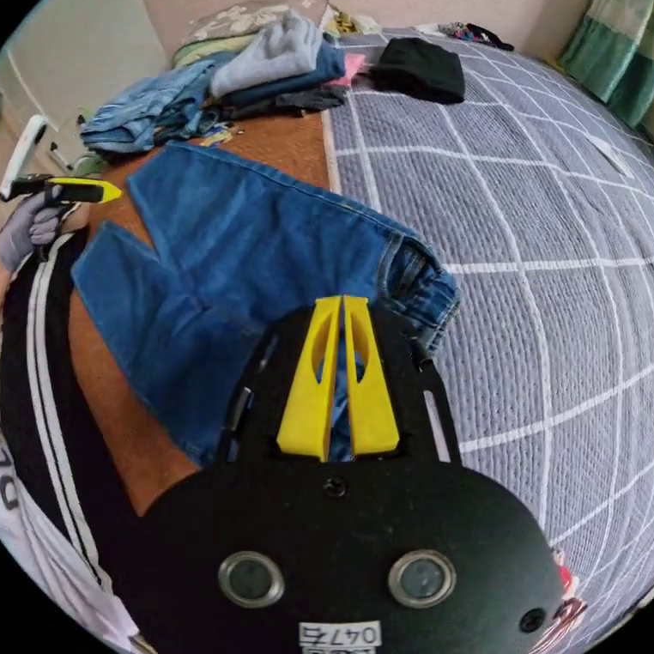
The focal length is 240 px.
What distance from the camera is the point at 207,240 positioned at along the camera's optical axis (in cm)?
34.2

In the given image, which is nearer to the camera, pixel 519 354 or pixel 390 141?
pixel 519 354

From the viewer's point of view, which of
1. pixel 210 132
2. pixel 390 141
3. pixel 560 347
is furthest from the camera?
pixel 210 132

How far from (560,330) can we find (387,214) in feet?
1.020

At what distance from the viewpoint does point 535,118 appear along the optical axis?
1.035ft

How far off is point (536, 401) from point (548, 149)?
54.8 cm

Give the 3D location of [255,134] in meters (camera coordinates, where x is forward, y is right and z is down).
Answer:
(0.383, -0.159, -0.385)

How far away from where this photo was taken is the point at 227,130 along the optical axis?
0.408 meters

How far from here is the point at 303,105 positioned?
1.170 feet

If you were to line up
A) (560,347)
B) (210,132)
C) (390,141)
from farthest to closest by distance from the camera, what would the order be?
1. (210,132)
2. (390,141)
3. (560,347)

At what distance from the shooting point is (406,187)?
1.021 feet

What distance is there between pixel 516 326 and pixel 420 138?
35.8 cm

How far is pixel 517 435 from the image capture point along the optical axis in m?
0.239

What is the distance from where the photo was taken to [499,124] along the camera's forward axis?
321mm

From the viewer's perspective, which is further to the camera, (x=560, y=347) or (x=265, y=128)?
(x=265, y=128)

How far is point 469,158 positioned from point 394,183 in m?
0.172

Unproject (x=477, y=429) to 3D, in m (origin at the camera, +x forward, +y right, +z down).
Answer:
(0.250, 0.184, 0.134)

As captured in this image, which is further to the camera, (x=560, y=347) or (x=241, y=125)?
(x=241, y=125)

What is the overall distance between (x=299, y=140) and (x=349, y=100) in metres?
0.167

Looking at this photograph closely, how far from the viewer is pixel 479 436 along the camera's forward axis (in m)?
0.249

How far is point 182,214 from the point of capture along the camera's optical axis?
35.8 centimetres

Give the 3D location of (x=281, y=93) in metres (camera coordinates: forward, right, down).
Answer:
(0.348, -0.113, -0.478)

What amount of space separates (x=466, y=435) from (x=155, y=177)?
73.1 centimetres
